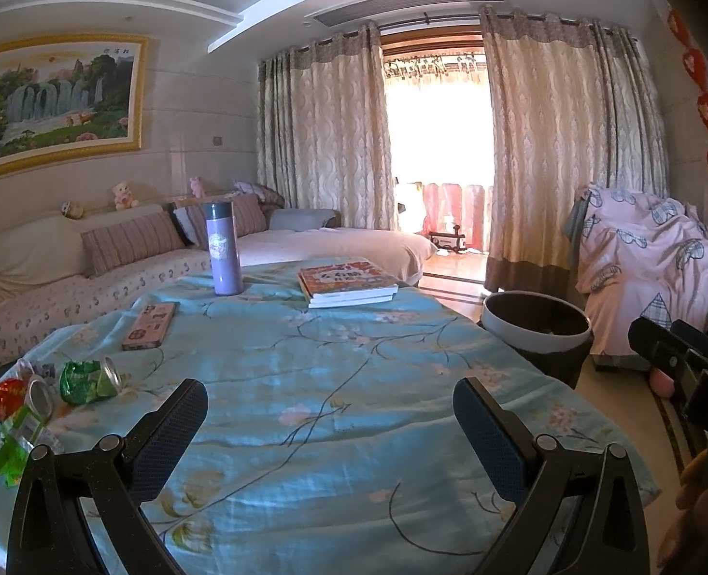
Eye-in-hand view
Input: What is the direct line distance between pixel (341,315) and the crushed green can located at (89,381)? Tell me briefly. Write n/a for anything that's not in the picture.
Output: Around 37.5 cm.
Input: Range to the sofa located at (77,267)? Tell me briefly. Write n/a for anything that's not in the picture.
Output: 123.6 cm, roughly.
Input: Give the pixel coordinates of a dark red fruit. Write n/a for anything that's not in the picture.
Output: n/a
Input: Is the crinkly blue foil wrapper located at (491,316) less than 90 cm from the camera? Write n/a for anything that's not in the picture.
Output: n/a
Input: what depth is pixel (329,177) at
Tell me briefly.
Output: 240.6 cm or so.
Input: Give me the depth of the flat pink box located at (150,325). Tell me briefly. Write n/a for anything that's not in the picture.
Output: Around 41.1 cm.
Input: Of pixel (347,228) and pixel (509,114), which sits deeper in the scene? Tell me briefly.
Output: pixel (347,228)
